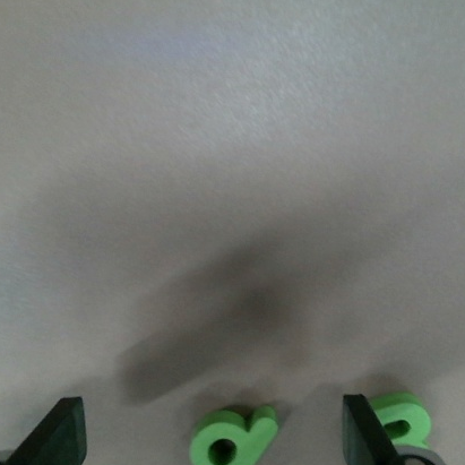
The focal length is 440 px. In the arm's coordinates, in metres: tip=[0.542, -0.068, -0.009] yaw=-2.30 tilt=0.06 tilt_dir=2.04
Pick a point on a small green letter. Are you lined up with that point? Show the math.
Small green letter: at (230, 445)
Spot straight below the gripper: (214, 403)
Gap right in the picture ≈ 0.005 m
Gap up in the picture ≈ -0.017 m
Picture right, in the arm's axes = (cos(yaw), sin(yaw)) = (cos(-2.30), sin(-2.30)) = (-0.666, -0.746)
Picture up, in the arm's axes = (-sin(yaw), cos(yaw)) = (0.746, -0.666)
Move = gap right × picture right + gap up × picture up = 0.005 × (-0.666, -0.746) + (-0.017) × (0.746, -0.666) = (-0.016, 0.008) m
New position = tip + move = (0.542, -0.068) + (-0.016, 0.008) = (0.526, -0.060) m
Length of the move = √((-0.016)² + 0.008²) = 0.018 m
Lined up (within 0.02 m)? 0.018 < 0.02, so yes
